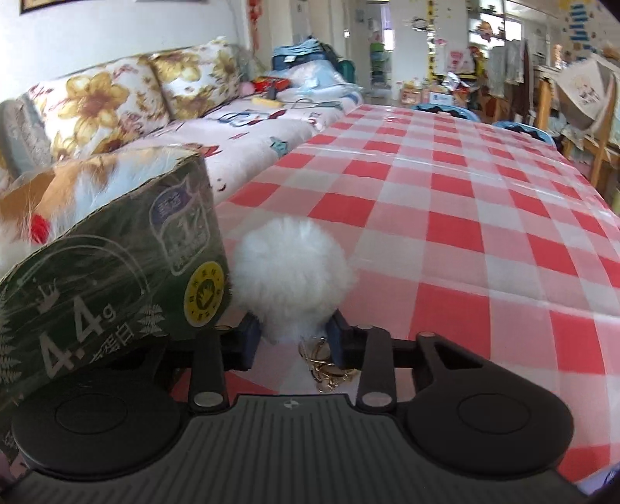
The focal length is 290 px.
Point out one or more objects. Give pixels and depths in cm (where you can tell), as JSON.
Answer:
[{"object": "white fluffy pom-pom", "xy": [293, 271], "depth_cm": 12.1}, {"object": "orange-and-white plush toy", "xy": [97, 182]}, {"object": "dark green cardboard box", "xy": [112, 271], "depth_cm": 8.3}, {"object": "red-and-white checked tablecloth", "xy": [446, 233], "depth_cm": 22.0}]

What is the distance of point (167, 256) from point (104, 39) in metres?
1.304

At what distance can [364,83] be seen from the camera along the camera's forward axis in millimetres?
3687

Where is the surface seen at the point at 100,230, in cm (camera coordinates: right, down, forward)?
(-6.2, -0.6, 7.7)

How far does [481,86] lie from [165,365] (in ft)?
13.131

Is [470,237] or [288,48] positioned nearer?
[470,237]

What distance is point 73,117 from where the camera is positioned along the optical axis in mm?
582

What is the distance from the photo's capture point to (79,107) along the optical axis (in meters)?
0.587

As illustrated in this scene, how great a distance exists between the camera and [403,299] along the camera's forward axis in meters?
0.169

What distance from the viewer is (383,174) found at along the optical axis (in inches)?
12.52

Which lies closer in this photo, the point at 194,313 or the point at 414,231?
the point at 194,313

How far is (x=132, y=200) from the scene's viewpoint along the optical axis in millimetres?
85

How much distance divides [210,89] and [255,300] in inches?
46.29

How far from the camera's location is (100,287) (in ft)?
0.257

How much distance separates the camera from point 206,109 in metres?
1.047

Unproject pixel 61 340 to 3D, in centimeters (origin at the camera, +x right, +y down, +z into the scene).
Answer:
(-7.1, 2.7, 6.3)

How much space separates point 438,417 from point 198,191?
11.5 cm

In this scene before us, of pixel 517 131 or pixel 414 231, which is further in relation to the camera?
pixel 517 131
